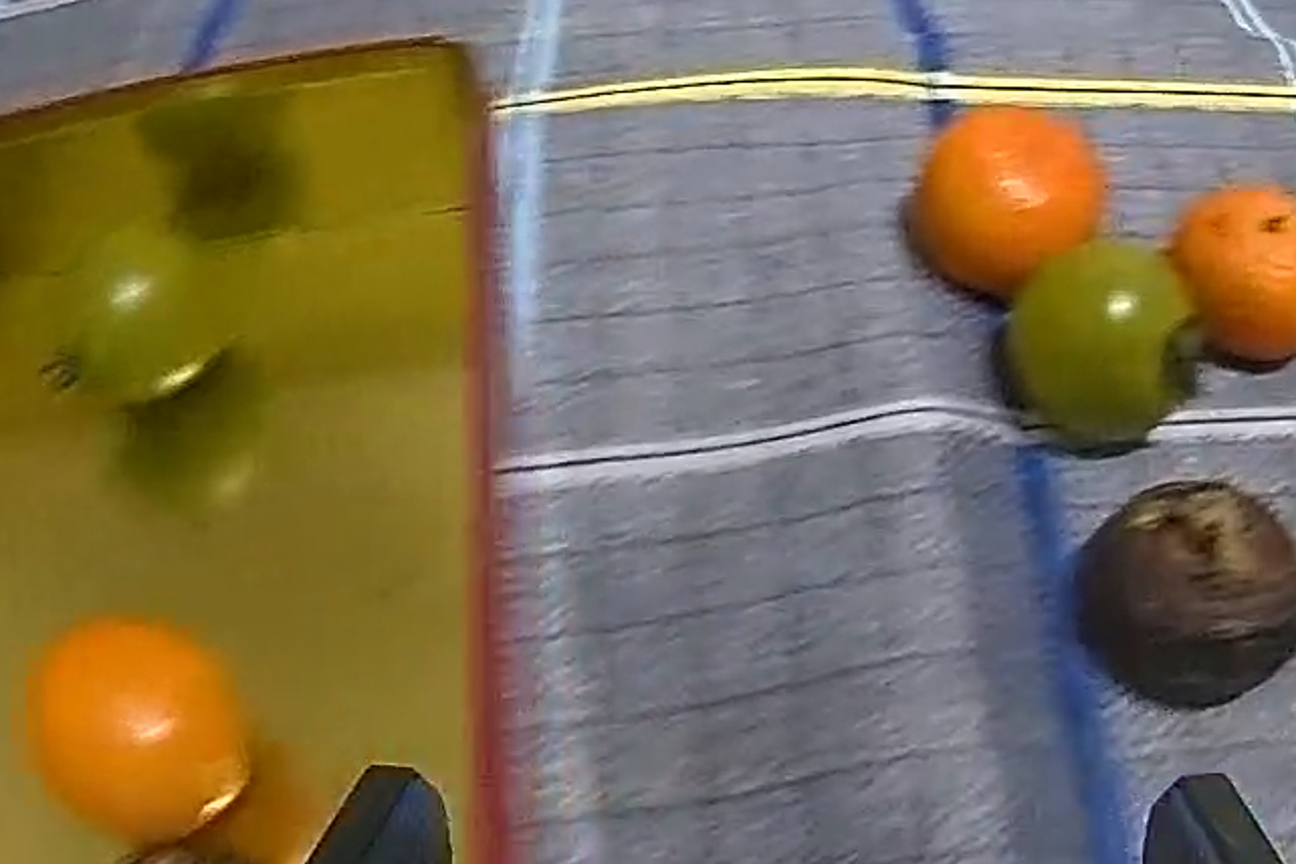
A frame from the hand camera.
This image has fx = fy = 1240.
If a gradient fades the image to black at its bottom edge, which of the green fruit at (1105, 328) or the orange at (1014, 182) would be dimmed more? the green fruit
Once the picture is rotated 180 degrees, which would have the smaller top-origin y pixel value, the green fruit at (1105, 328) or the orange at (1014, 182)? the green fruit
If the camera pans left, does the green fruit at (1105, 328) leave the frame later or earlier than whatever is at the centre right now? earlier
